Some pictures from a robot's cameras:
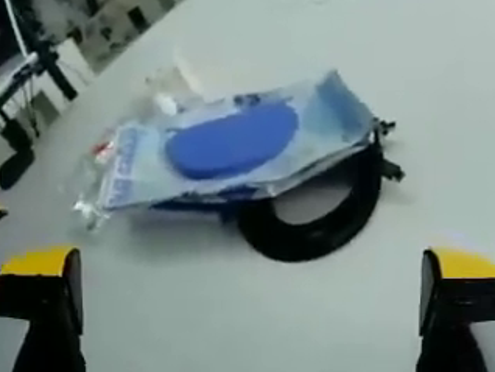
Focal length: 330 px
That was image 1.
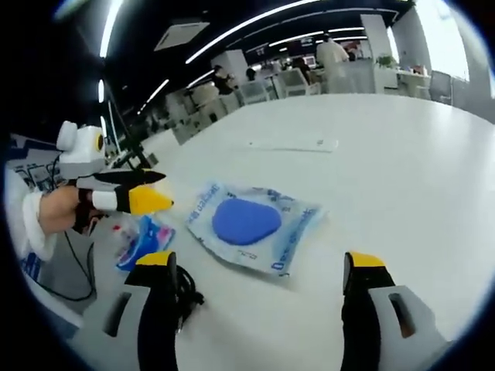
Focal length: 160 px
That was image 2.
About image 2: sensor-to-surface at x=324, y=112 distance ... 50.7 cm.
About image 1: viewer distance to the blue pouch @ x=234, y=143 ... 24.8 cm.
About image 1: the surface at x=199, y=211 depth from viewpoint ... 26.1 cm.
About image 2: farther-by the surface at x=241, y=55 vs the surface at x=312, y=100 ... 364.5 cm.
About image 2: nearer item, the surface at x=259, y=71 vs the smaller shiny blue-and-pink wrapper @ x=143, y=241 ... The smaller shiny blue-and-pink wrapper @ x=143, y=241.
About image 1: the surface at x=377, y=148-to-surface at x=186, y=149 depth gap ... 4.5 cm.
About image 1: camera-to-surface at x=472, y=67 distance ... 23.4 cm.
